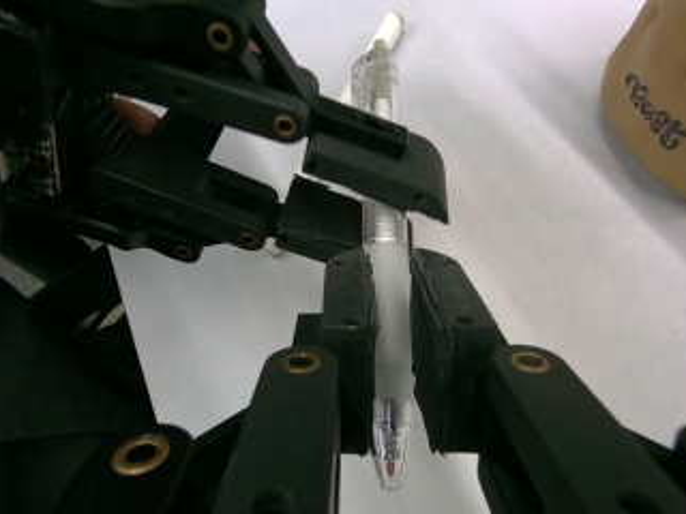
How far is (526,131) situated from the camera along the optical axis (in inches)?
8.26

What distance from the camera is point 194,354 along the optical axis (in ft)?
0.694

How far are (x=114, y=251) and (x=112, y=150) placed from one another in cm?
13.5

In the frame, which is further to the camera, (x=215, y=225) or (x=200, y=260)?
(x=200, y=260)

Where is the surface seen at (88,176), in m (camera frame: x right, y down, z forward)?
(-0.067, -0.021, 0.124)

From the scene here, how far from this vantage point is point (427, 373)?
0.080m

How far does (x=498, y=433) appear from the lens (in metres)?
0.068

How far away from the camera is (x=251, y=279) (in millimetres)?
218

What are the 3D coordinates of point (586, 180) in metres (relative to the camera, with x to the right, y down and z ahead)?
(0.102, -0.032, 0.194)

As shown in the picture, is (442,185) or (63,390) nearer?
(442,185)

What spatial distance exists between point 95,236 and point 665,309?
19.5cm

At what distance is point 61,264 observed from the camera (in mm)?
475

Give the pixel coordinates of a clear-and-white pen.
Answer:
(386, 279)

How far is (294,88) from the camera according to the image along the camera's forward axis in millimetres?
108

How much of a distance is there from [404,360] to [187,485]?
4.5cm

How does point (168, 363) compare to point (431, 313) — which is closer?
point (431, 313)

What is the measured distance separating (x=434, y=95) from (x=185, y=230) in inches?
5.86

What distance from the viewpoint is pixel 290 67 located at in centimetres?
10.6
